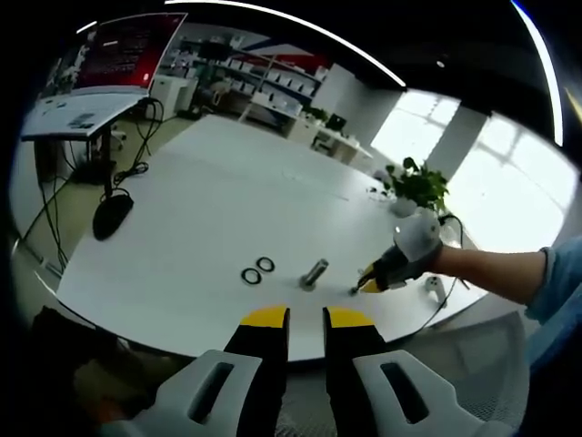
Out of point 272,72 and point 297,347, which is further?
point 272,72

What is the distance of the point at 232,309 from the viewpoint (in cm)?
25.4

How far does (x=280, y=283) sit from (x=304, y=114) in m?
3.467

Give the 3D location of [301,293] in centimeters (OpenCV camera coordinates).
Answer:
(-0.2, 13.1, 33.7)

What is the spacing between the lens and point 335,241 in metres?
0.516

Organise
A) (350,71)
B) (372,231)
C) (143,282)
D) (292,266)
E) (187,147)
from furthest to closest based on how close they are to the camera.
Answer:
(350,71)
(372,231)
(187,147)
(292,266)
(143,282)

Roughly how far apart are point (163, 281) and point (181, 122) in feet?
12.406

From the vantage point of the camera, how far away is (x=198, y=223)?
34.6cm

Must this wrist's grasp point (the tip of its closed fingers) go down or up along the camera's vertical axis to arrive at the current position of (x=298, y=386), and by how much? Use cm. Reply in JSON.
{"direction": "down", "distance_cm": 18.3}

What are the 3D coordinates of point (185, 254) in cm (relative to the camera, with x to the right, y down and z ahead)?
(-20.0, 5.5, 28.1)

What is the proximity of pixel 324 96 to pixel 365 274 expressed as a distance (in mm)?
5511

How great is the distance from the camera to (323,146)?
3.957m

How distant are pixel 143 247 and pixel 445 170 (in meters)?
3.419

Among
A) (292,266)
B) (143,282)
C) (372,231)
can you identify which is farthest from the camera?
(372,231)

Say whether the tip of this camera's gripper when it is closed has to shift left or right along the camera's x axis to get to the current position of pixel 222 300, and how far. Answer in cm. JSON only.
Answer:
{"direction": "left", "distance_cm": 11.9}

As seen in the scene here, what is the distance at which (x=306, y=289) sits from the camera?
352 mm

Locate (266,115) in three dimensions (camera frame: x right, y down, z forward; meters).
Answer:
(-0.951, -2.839, 4.507)

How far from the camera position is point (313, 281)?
34.4cm

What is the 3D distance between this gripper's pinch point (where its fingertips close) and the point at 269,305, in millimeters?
193

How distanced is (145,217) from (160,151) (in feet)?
1.020

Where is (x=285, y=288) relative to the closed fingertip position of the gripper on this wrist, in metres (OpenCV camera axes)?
(-0.029, 0.068, 0.207)

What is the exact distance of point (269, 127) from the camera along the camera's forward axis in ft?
14.869

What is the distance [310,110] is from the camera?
3059mm

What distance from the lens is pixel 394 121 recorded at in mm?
3660

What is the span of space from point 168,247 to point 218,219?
130 mm

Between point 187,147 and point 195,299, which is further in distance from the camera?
point 187,147
